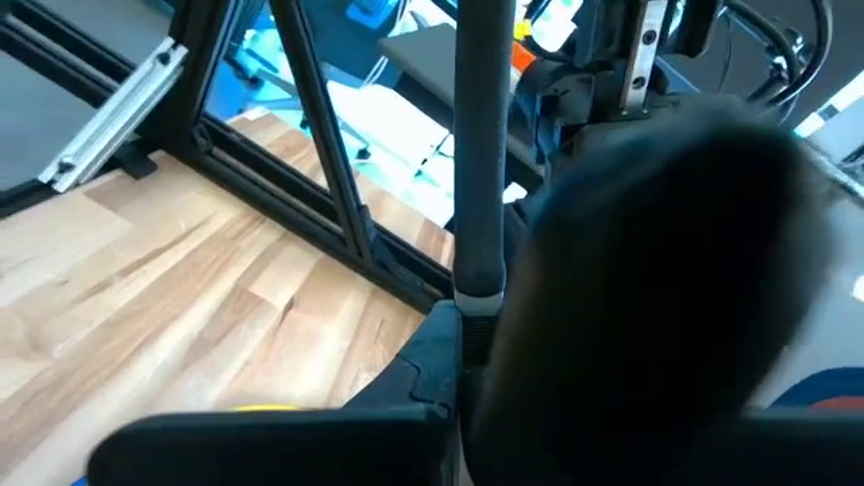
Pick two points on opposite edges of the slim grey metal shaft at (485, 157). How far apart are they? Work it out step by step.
Physical size: about 1.0 cm
Opposite edges: (455, 156), (504, 158)
Size in the image = sqrt((504 - 455)^2 + (158 - 156)^2) = 49 px
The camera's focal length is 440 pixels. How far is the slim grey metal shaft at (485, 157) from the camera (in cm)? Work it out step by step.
Depth = focal length * physical size / size in the image = 440 * 1.0 / 49 = 9.0 cm
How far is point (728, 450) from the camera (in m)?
0.04
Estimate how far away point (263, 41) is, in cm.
244.0
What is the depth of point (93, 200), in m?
0.34
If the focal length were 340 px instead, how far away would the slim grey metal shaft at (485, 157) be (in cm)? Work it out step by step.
Depth = focal length * physical size / size in the image = 340 * 1.0 / 49 = 6.9 cm
